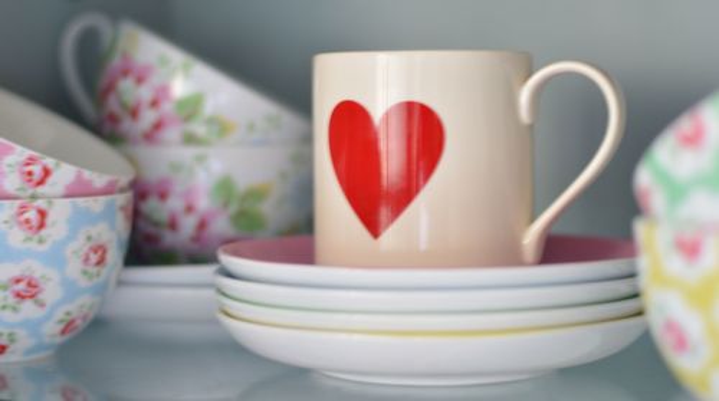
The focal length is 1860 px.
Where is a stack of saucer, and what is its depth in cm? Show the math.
Pixel: (432, 314)
Opposite edges: (219, 314), (642, 316)
Apparent span = √((642 - 219)² + (316 - 314)²) = 423 px
Physical span ≈ 15.4 cm
Distance = focal length × physical span / apparent span = 1860 × 15.4 / 423 = 67.7 cm
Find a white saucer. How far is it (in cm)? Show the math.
Pixel: (437, 351)
Opposite edges: (248, 348), (644, 328)
Apparent span = √((644 - 248)² + (348 - 328)²) = 397 px
Physical span ≈ 14.5 cm
Distance = focal length × physical span / apparent span = 1860 × 14.5 / 397 = 67.9 cm
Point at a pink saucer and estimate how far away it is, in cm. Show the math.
Pixel: (550, 270)
Opposite edges: (225, 265), (633, 265)
Apparent span = 633 - 225 = 408 px
Physical span ≈ 15.2 cm
Distance = focal length × physical span / apparent span = 1860 × 15.2 / 408 = 69.3 cm
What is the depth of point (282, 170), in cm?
86.0
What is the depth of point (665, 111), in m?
0.835
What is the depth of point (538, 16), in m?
0.875
